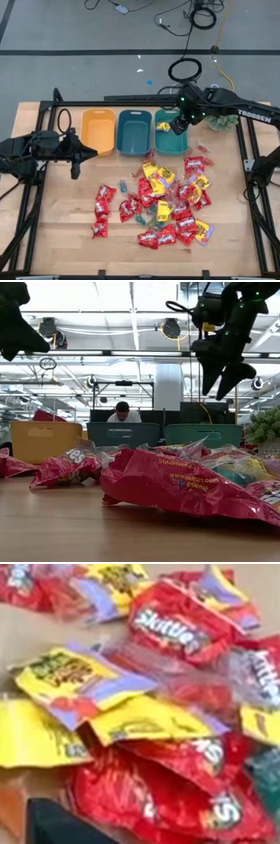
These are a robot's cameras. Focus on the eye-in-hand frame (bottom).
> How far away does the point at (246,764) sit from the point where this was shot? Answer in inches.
15.6
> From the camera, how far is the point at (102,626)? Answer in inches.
19.3
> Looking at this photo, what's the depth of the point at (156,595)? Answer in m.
0.493
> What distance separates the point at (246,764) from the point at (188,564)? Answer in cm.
25.6
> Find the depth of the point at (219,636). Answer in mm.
482
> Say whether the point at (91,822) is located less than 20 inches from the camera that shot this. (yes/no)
yes
